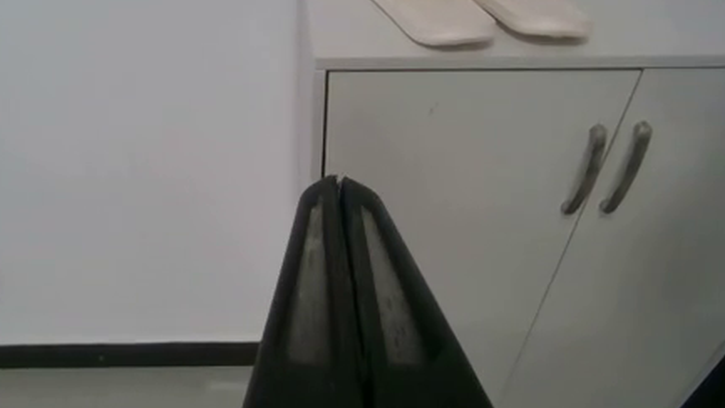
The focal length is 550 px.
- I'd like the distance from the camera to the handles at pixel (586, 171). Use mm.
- Roughly 449 mm from the viewpoint.
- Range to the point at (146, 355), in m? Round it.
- It's 0.86 m away.
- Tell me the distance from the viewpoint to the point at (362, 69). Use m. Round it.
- Depth: 0.37 m.
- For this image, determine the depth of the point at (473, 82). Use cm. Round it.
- Maybe 39 cm.
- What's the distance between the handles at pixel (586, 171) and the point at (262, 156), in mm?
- Around 384 mm, point to point.
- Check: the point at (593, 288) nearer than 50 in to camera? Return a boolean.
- true
